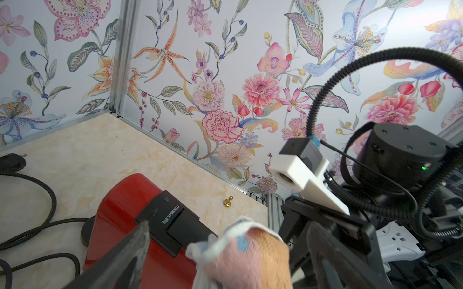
- Does the red machine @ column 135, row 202 lie on the left-hand or right-hand side of the gripper?
- left
- In gripper-forward terms, how far away is the red machine from the tips?
- 4.2 in
